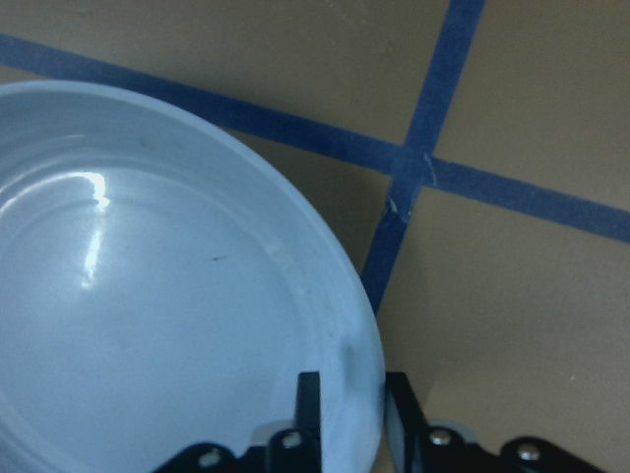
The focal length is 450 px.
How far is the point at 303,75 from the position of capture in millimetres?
143

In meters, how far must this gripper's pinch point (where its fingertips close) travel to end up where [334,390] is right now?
0.008

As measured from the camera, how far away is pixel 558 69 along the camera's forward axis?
135 millimetres

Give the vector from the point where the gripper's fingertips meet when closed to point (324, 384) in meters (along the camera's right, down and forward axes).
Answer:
(-0.010, -0.006, 0.004)

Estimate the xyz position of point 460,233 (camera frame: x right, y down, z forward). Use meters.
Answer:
(0.047, 0.000, 0.152)

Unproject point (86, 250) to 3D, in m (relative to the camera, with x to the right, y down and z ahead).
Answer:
(-0.083, 0.006, 0.161)

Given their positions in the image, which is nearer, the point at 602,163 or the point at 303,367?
the point at 602,163

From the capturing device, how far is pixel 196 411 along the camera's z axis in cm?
17.5

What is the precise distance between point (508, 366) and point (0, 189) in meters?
0.188

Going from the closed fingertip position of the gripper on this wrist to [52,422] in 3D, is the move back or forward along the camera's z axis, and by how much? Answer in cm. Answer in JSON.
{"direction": "forward", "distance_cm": 2.3}

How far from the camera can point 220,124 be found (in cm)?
15.0

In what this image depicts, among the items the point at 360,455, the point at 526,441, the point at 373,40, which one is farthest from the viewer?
the point at 360,455

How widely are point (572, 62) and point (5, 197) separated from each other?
0.187 metres

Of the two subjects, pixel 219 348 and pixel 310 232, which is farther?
pixel 219 348

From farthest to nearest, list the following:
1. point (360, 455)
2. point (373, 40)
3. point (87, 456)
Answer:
point (87, 456) > point (360, 455) > point (373, 40)

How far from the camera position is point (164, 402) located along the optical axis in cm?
17.6

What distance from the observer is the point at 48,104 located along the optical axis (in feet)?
0.436

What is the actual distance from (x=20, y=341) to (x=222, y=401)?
0.080m

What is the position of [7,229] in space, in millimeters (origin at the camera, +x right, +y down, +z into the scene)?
(-110, -2, 159)

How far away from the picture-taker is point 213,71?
14.6cm

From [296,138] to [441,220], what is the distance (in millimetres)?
55

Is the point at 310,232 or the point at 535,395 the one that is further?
the point at 535,395

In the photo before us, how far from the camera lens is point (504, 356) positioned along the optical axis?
0.164m

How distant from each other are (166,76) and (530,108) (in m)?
0.115

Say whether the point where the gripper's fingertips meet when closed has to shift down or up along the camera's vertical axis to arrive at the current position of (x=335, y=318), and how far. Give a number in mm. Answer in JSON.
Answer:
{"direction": "up", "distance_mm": 31}

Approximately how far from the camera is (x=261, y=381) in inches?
6.67

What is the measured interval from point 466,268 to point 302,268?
56mm
